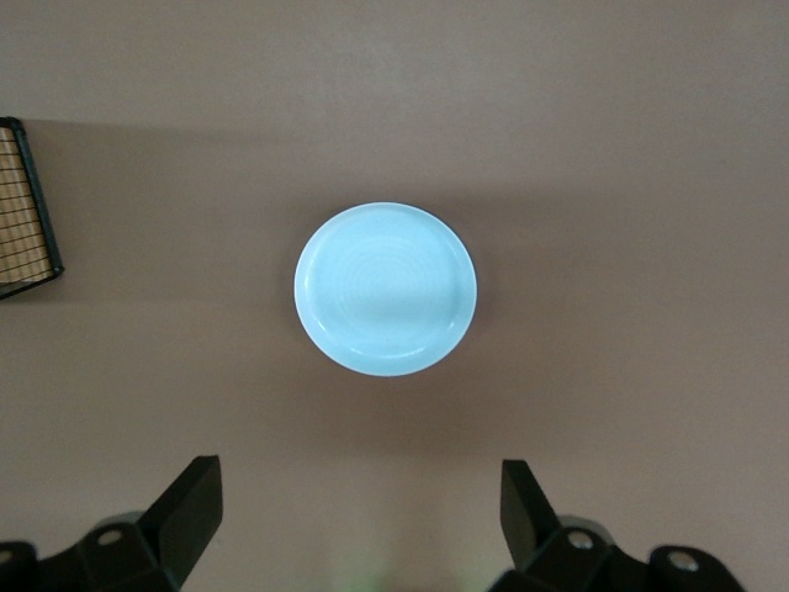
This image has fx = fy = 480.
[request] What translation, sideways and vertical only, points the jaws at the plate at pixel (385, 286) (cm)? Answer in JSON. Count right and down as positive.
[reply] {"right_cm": 0, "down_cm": -3}
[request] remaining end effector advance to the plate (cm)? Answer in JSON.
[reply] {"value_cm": 34}
